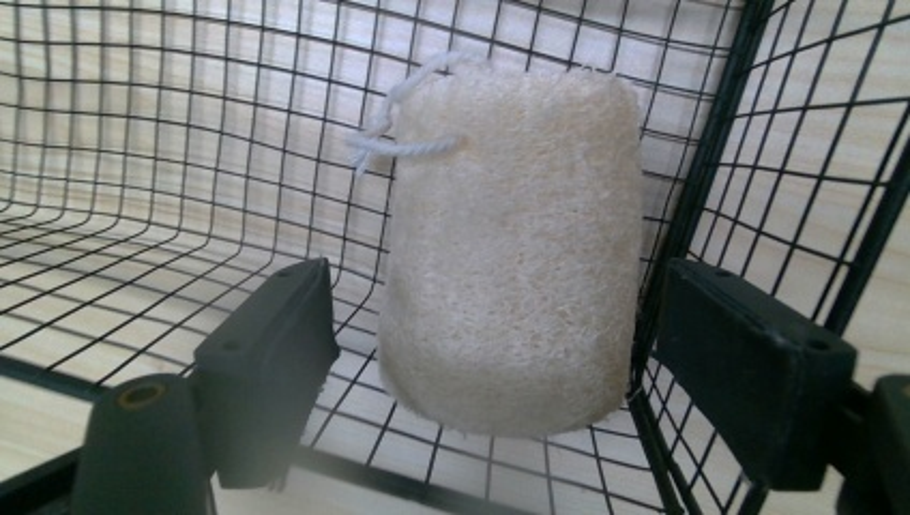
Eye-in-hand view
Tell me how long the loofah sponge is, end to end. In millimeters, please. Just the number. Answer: 76
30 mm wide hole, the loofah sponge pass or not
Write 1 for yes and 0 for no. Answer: 0
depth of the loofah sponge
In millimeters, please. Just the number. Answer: 98
